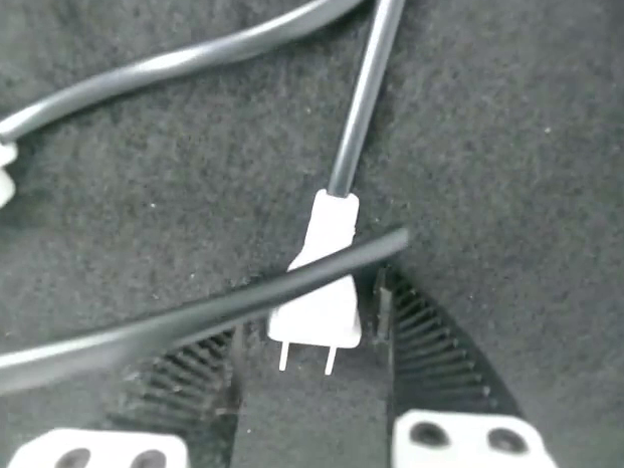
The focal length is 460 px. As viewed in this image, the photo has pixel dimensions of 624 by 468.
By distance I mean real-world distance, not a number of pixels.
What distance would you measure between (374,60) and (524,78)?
0.111 feet

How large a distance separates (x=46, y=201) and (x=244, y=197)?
0.051 metres

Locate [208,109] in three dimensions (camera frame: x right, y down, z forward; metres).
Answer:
(-0.024, -0.029, 0.106)

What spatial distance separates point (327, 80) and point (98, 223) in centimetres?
6.9

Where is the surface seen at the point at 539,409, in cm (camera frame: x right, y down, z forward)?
(7.2, 5.5, 14.6)

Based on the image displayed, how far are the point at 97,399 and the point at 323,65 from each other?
125 mm

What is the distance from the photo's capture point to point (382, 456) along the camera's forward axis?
0.158m

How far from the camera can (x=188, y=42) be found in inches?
3.90

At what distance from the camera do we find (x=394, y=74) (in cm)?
10.1

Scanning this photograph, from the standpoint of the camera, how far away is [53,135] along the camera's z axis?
108 millimetres

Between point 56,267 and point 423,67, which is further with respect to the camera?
point 56,267

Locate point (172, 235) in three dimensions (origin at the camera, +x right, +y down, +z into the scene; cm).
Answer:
(-3.7, 0.0, 12.1)

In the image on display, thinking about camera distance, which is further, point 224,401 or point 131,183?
point 131,183

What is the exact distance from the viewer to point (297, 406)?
0.486ft

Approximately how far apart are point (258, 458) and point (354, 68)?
131mm

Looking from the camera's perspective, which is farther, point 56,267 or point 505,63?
point 56,267

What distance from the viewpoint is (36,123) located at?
0.104 metres

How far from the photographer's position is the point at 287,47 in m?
0.099

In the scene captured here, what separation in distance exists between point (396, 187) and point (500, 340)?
0.058 meters

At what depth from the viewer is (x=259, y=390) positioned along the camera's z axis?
0.145 meters

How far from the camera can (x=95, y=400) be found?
14.8cm
